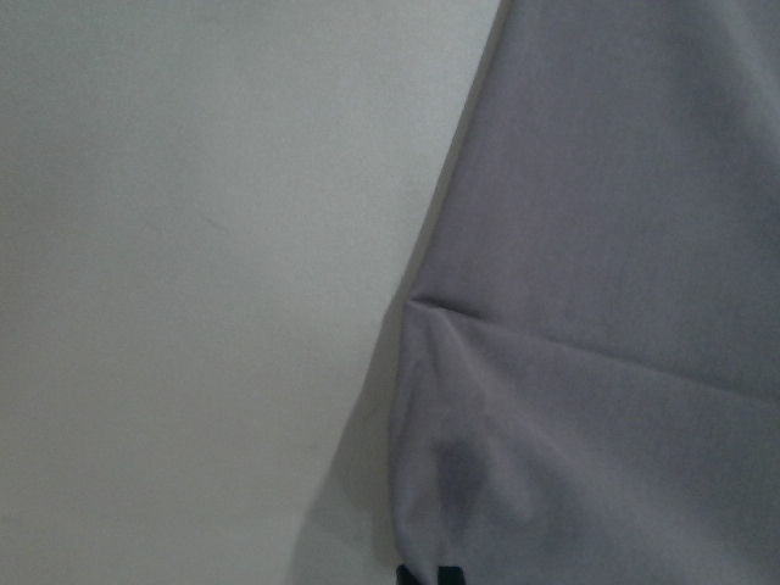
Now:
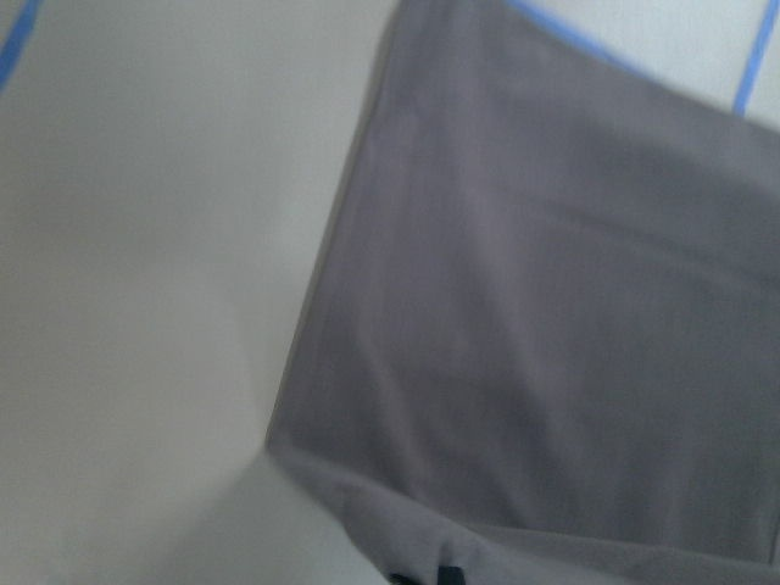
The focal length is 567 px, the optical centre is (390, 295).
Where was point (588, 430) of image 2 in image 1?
out of view
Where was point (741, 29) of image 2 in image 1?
out of view
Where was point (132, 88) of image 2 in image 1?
out of view
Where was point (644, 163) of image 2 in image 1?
out of view
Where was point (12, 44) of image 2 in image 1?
out of view
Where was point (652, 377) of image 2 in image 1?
out of view
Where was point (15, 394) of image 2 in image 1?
out of view
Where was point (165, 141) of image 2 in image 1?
out of view
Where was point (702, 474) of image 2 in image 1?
out of view
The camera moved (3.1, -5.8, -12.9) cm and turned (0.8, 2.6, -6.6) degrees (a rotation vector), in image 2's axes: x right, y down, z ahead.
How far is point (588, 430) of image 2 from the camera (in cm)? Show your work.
In image 1: out of view, so can't triangulate
Estimated depth ≈ 35.2 cm
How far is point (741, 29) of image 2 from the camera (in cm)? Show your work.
In image 1: out of view, so can't triangulate
Estimated depth ≈ 37.6 cm
